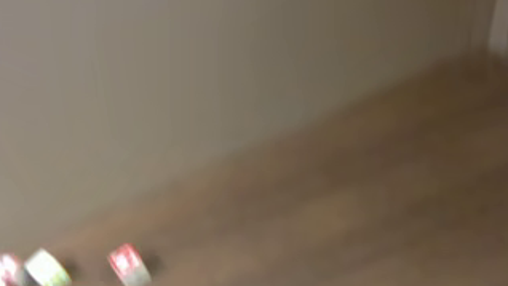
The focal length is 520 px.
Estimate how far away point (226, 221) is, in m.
0.631
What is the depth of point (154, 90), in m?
0.600
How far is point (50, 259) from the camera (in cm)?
60.7
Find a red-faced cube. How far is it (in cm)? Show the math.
Location: (125, 258)
Edges: (118, 250), (141, 284)
Span in the image = sqrt((141 - 118)**2 + (284 - 250)**2) = 41 px
Physical span ~ 4.7 cm
Depth = focal length * physical span / span in the image = 520 * 4.7 / 41 = 59.6 cm
